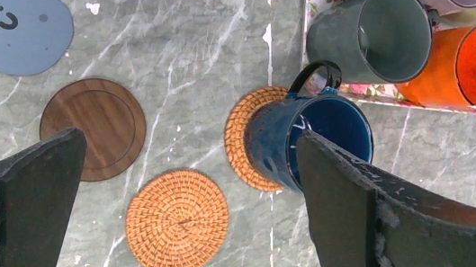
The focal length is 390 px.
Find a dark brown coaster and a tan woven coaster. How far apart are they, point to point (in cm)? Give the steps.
Dark brown coaster: at (94, 107), depth ≈ 34.1 cm
Tan woven coaster: at (177, 218), depth ≈ 36.4 cm
Difference across the image ≈ 12.7 cm
Depth difference = 36.4 − 34.1 = 2.3 cm
Distance = √(difference across the image² + depth difference²) = √(12.7² + 2.3²) = 12.9 cm
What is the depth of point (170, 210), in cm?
36.2
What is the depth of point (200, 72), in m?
0.383
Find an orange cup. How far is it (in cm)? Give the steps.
Pixel: (471, 53)
Edge pixels: (455, 29), (455, 108)
Size in the image = 108 − 29 = 79 px
True size ≈ 8.2 cm
Distance from the camera = focal length × true size ÷ size in the image = 390 × 8.2 ÷ 79 = 40.5 cm
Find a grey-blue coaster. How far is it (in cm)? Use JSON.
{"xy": [13, 31], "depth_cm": 32.4}
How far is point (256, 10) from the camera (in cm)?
40.7
